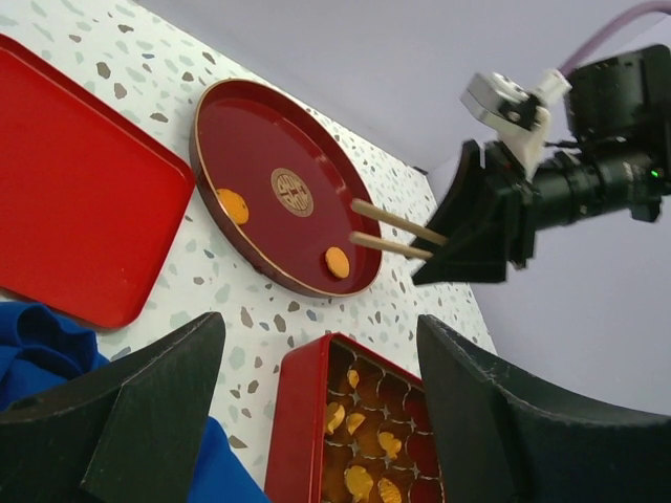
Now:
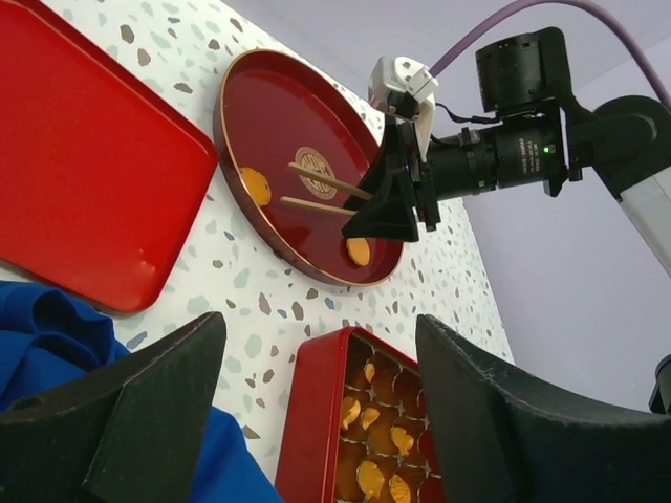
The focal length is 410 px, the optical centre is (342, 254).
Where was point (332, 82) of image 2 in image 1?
[305, 107]
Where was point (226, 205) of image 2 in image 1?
[205, 225]
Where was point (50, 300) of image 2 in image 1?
[34, 315]
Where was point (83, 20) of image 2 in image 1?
[61, 59]
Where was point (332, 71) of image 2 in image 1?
[304, 97]
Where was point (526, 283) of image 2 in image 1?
[508, 289]
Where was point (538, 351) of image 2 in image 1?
[525, 355]
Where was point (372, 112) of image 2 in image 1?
[345, 133]
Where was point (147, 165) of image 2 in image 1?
[126, 189]
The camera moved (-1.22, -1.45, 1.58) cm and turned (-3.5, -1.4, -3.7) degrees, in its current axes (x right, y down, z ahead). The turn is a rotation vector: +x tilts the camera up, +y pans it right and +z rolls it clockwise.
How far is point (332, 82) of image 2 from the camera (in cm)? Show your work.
Match in image 1: (305, 107)
Lens distortion: small
With the camera's turn undone = (305, 107) rotated by (3.5, 1.4, 3.7) degrees = (325, 77)
Shift in x = 325 - 332 = -7 px, too small to triangulate
Depth ~ 63.3 cm
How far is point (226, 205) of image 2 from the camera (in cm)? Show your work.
Match in image 1: (205, 225)
Lens distortion: small
With the camera's turn undone = (205, 225) rotated by (3.5, 1.4, 3.7) degrees = (218, 192)
Shift in y = 192 - 205 = -13 px
Pixels from centre = 192 - 254 = -62 px
Depth = (focal length * move down - pixels from centre * move ahead) / shift = (410 * (-1.45) - (-62) * 1.58) / (-13) = (-594.5 - (-97.96)) / (-13) = -496.54 / (-13) = 38.2 cm
